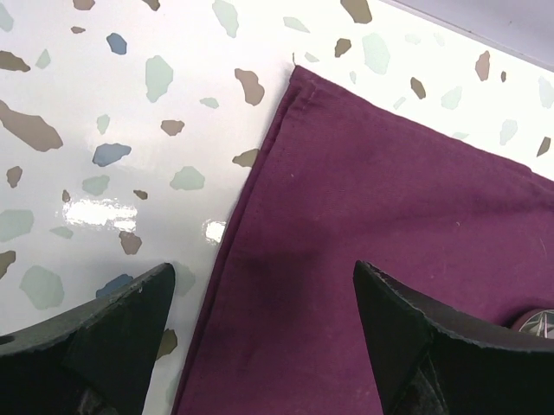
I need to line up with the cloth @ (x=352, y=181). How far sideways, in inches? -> right 2 inches
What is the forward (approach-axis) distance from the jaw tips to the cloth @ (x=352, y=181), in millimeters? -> 49 millimeters
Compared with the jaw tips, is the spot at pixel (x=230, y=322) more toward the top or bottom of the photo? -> bottom
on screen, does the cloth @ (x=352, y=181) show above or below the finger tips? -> above
